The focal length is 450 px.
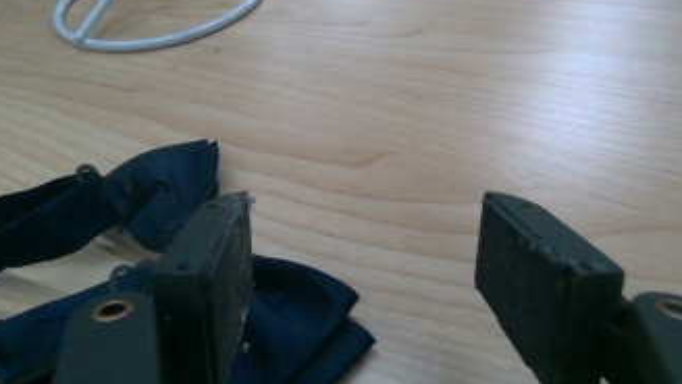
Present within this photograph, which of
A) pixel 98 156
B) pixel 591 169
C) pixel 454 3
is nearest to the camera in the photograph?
pixel 591 169

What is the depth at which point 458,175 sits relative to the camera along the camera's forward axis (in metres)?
0.173

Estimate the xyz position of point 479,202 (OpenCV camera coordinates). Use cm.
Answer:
(5.0, 0.4, 16.3)

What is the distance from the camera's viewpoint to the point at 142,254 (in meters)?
0.158

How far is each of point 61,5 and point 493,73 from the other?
0.882ft

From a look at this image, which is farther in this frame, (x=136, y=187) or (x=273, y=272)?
(x=136, y=187)

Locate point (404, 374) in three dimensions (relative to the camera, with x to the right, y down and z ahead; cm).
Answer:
(1.8, 5.1, 12.5)

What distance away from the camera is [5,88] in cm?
23.3

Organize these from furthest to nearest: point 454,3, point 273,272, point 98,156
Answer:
point 454,3 > point 98,156 > point 273,272

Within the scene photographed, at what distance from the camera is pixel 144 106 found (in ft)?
0.700

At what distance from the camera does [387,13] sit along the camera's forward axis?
0.257 meters

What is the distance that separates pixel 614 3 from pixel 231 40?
0.683 ft

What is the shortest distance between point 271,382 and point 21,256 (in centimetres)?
9.5

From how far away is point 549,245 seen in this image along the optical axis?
3.04 inches

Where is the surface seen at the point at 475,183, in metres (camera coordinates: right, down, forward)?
(0.050, -0.003, 0.169)

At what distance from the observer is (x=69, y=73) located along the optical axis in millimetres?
238

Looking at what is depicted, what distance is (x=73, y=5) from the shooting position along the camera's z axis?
0.295 metres

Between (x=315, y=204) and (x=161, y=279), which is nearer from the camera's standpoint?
(x=161, y=279)

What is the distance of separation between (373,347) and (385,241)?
3.8cm

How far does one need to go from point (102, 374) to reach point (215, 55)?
212mm

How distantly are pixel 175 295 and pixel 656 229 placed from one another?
6.11 inches

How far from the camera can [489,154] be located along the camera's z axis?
179mm

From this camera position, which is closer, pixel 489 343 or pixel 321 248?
pixel 489 343
